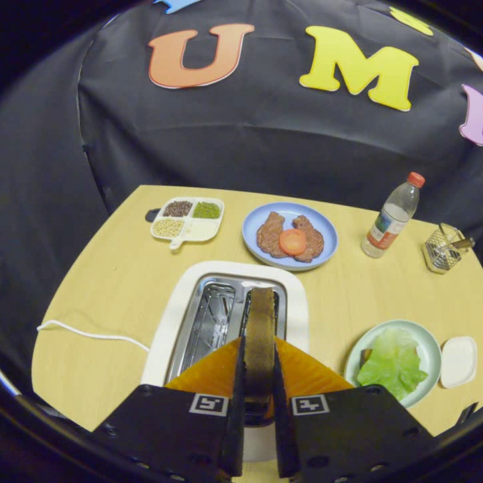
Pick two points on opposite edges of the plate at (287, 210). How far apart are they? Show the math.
Actual span ≈ 20.3 cm
Edge pixels: (243, 236), (337, 236)
Span in the image = 337 - 243 = 94 px
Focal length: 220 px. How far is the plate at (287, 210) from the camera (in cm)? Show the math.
Depth = focal length * actual span / span in the image = 220 * 20.3 / 94 = 47.5 cm
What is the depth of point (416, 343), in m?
0.27
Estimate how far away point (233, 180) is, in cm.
65.4
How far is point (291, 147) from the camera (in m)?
0.57
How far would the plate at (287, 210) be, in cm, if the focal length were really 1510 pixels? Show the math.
Depth = focal length * actual span / span in the image = 1510 * 20.3 / 94 = 326.1 cm
